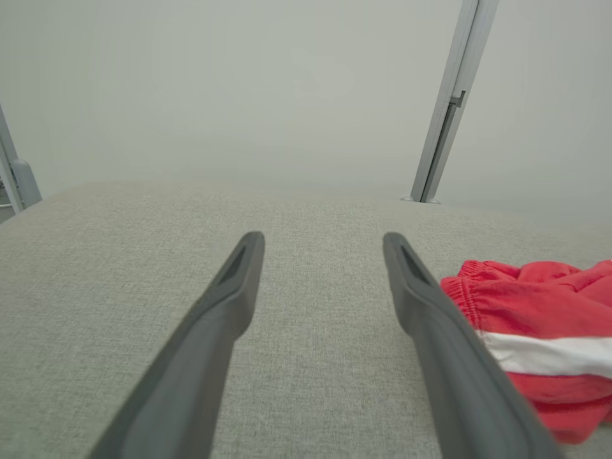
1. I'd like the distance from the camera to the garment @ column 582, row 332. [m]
0.166 metres
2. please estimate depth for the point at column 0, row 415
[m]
0.192 metres
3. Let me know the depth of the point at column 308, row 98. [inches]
26.5 inches
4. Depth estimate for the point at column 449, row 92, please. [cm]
64.2 centimetres
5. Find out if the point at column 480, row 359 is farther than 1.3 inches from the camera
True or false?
true
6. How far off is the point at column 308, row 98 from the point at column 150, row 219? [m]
0.443 metres
